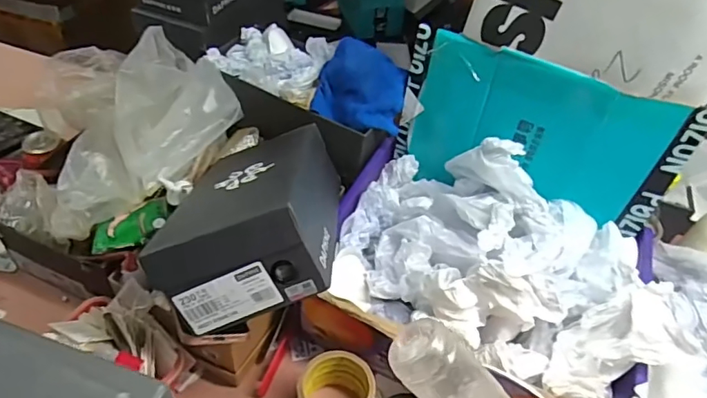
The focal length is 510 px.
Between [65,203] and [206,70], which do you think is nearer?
[65,203]

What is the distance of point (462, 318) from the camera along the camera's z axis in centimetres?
57.7

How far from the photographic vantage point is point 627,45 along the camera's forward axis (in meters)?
0.55

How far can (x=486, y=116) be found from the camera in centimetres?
69.2

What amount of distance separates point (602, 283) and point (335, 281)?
34.8 cm

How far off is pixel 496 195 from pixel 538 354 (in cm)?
21.5

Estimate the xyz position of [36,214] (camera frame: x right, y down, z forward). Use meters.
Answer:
(-0.407, 0.020, 0.659)

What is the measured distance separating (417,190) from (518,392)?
0.33 metres

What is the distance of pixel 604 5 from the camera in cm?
54.3

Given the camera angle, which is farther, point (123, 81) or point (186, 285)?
point (123, 81)

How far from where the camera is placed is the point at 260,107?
0.78 m

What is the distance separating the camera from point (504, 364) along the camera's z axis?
0.58m

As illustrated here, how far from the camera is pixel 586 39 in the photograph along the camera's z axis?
575 millimetres

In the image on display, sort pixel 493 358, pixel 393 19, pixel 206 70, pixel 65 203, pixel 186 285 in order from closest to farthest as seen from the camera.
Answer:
pixel 186 285
pixel 493 358
pixel 65 203
pixel 206 70
pixel 393 19

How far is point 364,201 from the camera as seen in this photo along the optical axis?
71.2 centimetres

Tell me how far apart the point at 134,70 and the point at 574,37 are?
0.52m

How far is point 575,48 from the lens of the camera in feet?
1.93

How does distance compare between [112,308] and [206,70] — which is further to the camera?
[206,70]

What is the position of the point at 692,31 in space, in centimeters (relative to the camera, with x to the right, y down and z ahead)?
(34.4, -17.0, 52.1)

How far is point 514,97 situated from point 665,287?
279mm

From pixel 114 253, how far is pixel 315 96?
0.36 meters

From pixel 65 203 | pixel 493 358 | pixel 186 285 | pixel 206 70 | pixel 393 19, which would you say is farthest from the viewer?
pixel 393 19

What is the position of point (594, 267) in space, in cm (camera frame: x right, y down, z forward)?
(32.2, 9.2, 68.6)
